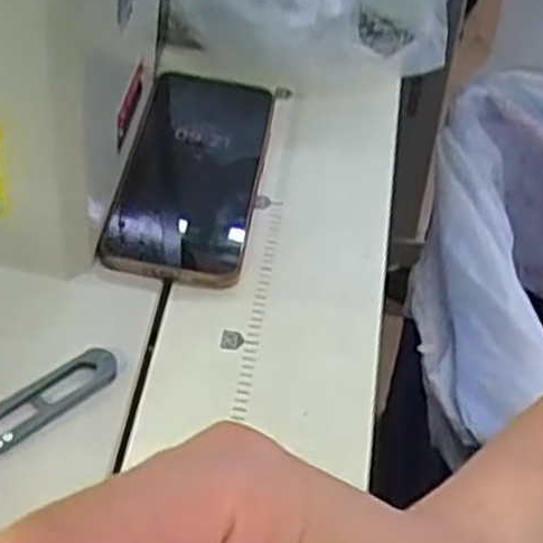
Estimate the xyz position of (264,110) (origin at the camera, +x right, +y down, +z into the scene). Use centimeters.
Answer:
(-0.4, -10.6, 57.9)

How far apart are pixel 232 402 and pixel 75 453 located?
0.079 meters

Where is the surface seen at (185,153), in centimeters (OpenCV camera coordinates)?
(-6.1, -8.3, 62.0)

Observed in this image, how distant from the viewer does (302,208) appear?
508mm

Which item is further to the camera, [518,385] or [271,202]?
[518,385]

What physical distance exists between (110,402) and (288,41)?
254 mm

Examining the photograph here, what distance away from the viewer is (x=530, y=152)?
87.0 centimetres

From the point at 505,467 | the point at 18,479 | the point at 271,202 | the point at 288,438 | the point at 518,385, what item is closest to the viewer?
the point at 505,467

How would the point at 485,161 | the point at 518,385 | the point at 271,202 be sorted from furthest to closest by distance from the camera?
1. the point at 485,161
2. the point at 518,385
3. the point at 271,202

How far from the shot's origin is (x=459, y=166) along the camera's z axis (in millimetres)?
776

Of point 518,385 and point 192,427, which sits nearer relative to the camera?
point 192,427

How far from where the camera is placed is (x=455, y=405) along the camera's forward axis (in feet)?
2.032

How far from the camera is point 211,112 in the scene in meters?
0.599

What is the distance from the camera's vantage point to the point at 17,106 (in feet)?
1.233

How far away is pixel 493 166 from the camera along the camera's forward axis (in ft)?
2.727

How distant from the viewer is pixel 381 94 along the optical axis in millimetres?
584

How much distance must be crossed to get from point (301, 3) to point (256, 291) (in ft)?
0.621

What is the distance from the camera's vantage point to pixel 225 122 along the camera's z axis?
601mm

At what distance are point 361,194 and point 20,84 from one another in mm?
224

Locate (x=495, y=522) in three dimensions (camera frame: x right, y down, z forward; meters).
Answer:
(0.057, 0.063, 0.220)

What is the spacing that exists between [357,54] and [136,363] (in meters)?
0.255

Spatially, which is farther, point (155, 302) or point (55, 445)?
point (155, 302)

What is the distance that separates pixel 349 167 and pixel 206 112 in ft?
0.384
